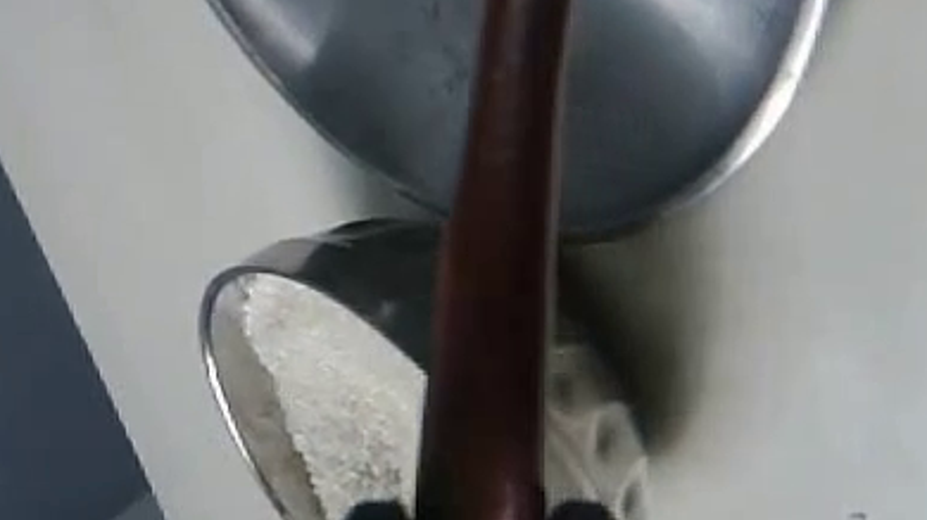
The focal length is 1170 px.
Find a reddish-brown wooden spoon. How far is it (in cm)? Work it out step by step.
Pixel: (481, 435)
Edges: (444, 248), (553, 258)
Size in the image = sqrt((553 - 444)^2 + (258 - 248)^2) = 109 px
True size: about 1.1 cm
Depth = focal length * true size / size in the image = 1170 * 1.1 / 109 = 11.8 cm
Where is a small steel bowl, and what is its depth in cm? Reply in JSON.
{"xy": [360, 281], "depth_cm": 26.6}
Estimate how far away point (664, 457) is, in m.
0.319
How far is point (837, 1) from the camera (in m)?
0.209
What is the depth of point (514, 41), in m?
0.109
